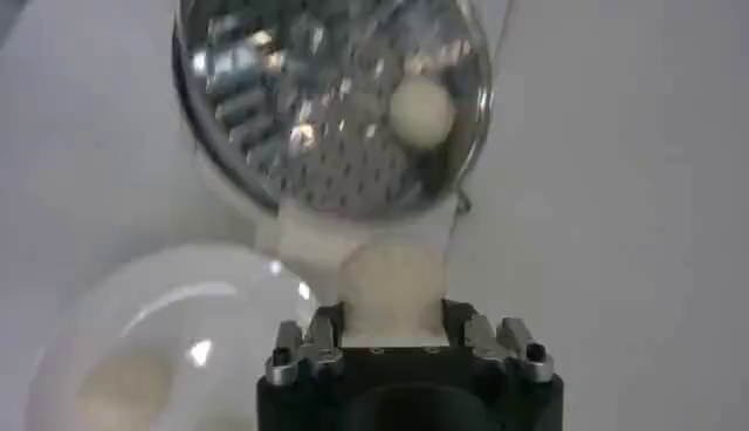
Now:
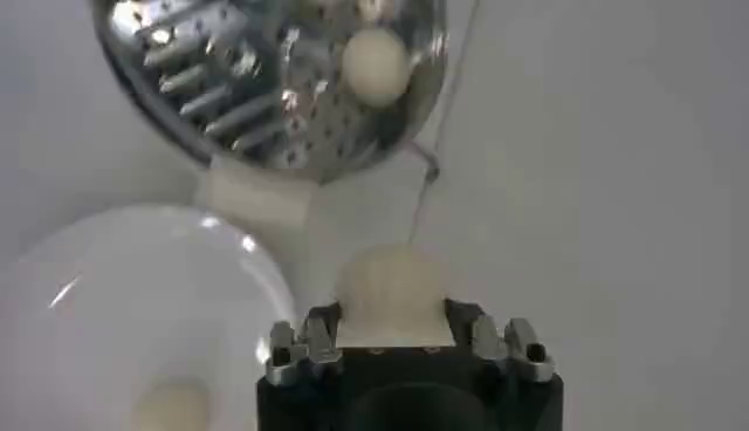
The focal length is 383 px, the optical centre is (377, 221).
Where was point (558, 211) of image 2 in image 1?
[585, 245]
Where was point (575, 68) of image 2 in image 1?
[596, 107]
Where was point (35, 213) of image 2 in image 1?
[97, 250]
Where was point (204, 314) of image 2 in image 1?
[248, 349]
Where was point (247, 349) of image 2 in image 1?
hidden
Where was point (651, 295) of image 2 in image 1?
[680, 329]
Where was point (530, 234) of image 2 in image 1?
[559, 268]
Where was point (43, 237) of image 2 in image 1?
[104, 273]
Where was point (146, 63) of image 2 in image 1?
[218, 114]
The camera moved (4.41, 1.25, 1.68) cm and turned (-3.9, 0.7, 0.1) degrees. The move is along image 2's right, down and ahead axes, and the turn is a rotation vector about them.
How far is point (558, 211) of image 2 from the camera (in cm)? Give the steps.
Same point in image 1: (585, 245)
Lens distortion: small
Without the rotation = (585, 245) rotated by (3.9, -0.7, -0.1) degrees = (579, 218)
Parallax in x = 579 - 558 = 21 px
Pixels from centre = 579 - 377 = 202 px
Depth = (focal length * move right - pixels from centre * move ahead) / parallax = (383 * 4.41 - 202 * 1.68) / 21 = (1689.03 - 339.36) / 21 = 1349.67 / 21 = 64.3 cm
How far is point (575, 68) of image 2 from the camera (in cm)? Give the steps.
Same point in image 1: (596, 107)
Lens distortion: small
Without the rotation = (596, 107) rotated by (3.9, -0.7, -0.1) degrees = (595, 79)
Parallax in x = 595 - 575 = 20 px
Pixels from centre = 595 - 377 = 218 px
Depth = (focal length * move right - pixels from centre * move ahead) / parallax = (383 * 4.41 - 218 * 1.68) / 20 = (1689.03 - 366.24) / 20 = 1322.79 / 20 = 66.1 cm
